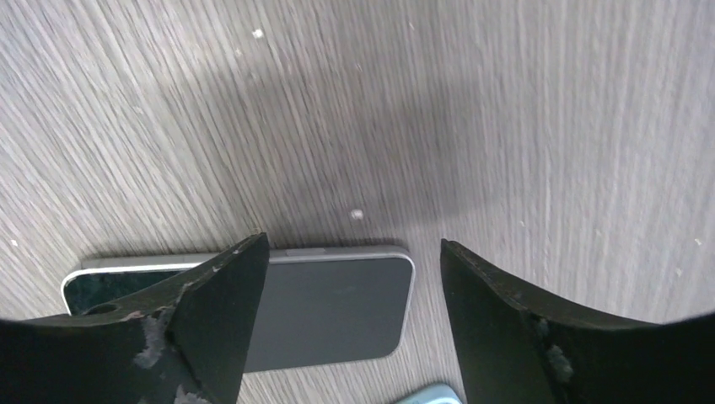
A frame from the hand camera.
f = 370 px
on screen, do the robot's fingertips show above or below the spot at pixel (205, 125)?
Below
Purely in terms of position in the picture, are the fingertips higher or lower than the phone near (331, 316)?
Higher
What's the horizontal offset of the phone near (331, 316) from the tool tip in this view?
Left: 0.010 m
